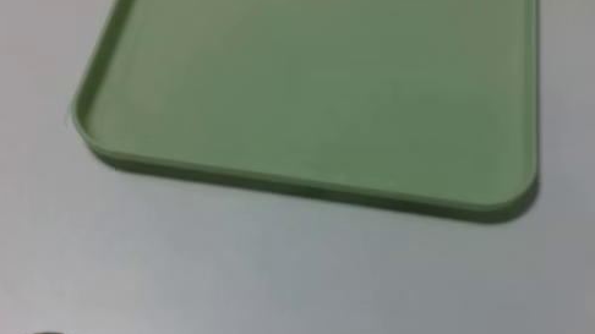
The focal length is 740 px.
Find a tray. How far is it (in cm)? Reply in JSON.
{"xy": [326, 47], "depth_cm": 46.3}
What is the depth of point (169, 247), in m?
0.389
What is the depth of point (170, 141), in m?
0.421
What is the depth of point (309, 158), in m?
0.420
